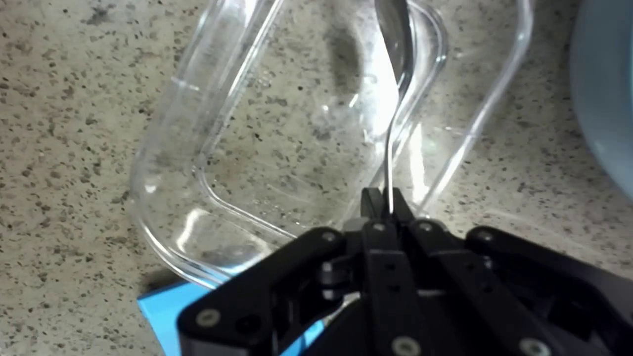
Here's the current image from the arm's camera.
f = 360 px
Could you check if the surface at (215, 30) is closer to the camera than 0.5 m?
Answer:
yes
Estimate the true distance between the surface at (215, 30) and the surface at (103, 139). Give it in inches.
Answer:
Around 3.5 in.
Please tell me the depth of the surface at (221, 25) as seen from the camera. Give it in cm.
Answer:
20.2 cm from the camera.
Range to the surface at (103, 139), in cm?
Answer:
20.8 cm or so.
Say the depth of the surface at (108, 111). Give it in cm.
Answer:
20.6 cm from the camera.
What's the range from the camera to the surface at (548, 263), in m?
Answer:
Estimated at 0.106 m.
